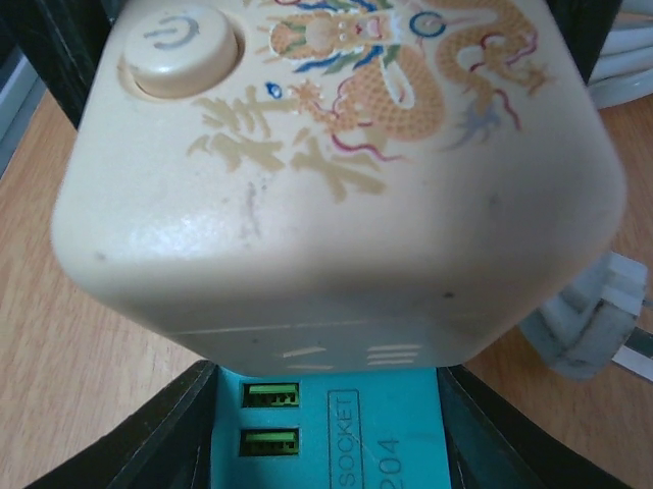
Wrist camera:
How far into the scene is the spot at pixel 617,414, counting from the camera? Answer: Looks like 10.9 centimetres.
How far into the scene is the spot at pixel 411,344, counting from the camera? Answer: Looks like 5.7 centimetres.
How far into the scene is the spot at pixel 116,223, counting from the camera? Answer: Looks like 3.7 centimetres.
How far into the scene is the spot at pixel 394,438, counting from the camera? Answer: Looks like 8.1 centimetres.
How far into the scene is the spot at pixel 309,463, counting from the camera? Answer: Looks like 8.0 centimetres.
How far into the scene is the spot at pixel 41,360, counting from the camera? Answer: Looks like 12.8 centimetres.
